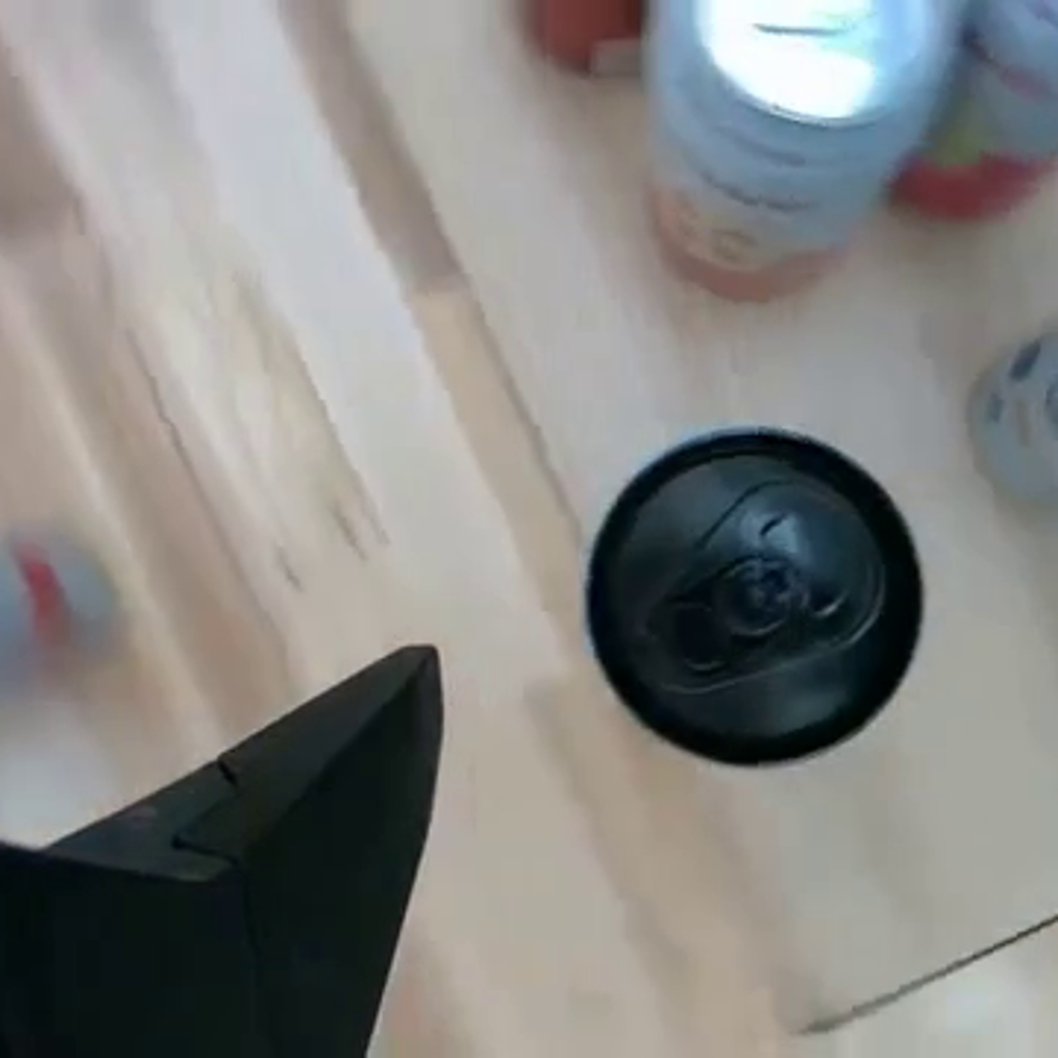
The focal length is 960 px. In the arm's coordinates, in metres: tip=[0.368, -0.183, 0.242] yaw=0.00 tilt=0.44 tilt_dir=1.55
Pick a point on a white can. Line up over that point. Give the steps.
White can: at (792, 83)
Going straight down, the gripper lands at: (697, 642)
Offset right in the picture ≈ 0.013 m
Offset up in the picture ≈ 0.115 m
Picture right, in the arm's axes = (cos(yaw), sin(yaw)) = (cos(0.00), sin(0.00)) = (1.000, 0.000)
Picture up, in the arm's axes = (-sin(yaw), cos(yaw)) = (0.000, 1.000)
Move = offset right × picture right + offset up × picture up = 0.013 × (1.000, 0.000) + 0.115 × (0.000, 1.000) = (0.013, 0.115) m
New position = tip + move = (0.368, -0.183) + (0.013, 0.115) = (0.381, -0.068) m
Distance to move = √(0.013² + 0.115²) = 0.116 m
Lined up before moving (within 0.02 m)? 0.116 ≥ 0.02, so no
